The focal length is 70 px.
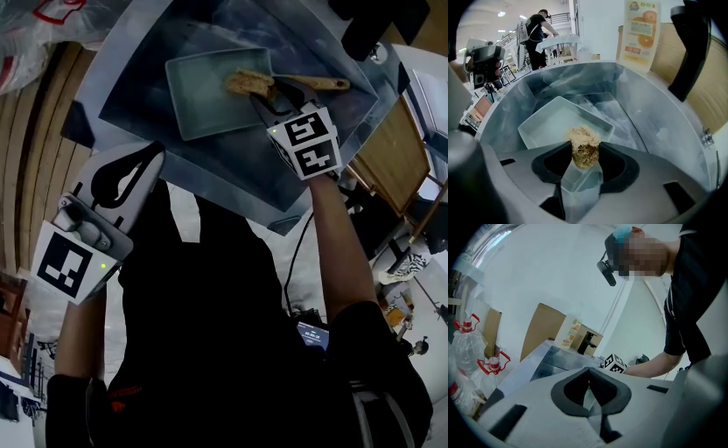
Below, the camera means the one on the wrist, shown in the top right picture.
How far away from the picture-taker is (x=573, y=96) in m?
0.281

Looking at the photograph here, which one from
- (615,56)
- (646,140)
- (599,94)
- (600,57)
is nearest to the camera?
(646,140)

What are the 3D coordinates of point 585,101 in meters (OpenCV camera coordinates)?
(-0.009, -0.039, 0.261)

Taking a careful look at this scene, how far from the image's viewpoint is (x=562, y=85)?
0.773ft

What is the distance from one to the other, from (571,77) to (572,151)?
0.738ft

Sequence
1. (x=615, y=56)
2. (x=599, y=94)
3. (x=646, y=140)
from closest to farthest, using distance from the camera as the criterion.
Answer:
(x=646, y=140), (x=599, y=94), (x=615, y=56)

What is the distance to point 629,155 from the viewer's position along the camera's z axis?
5.1 centimetres

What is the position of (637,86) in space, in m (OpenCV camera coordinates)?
(0.129, -0.064, 0.148)

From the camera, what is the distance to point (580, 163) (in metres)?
0.088

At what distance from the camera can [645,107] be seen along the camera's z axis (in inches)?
5.44

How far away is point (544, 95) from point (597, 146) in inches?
10.79

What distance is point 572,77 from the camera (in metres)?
0.220

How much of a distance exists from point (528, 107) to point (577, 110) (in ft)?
0.587

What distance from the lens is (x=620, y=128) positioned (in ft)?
0.627

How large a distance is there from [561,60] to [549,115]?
1.144 meters

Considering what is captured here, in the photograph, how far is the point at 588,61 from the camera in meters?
0.208

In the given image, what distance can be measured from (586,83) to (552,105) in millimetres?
149

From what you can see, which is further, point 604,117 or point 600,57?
point 600,57

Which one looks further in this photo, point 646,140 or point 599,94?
point 599,94

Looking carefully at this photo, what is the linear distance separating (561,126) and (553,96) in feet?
0.479

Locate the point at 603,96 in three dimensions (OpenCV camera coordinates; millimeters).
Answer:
(66, -67, 285)

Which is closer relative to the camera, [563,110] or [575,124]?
[575,124]

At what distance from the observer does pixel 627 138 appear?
171 millimetres
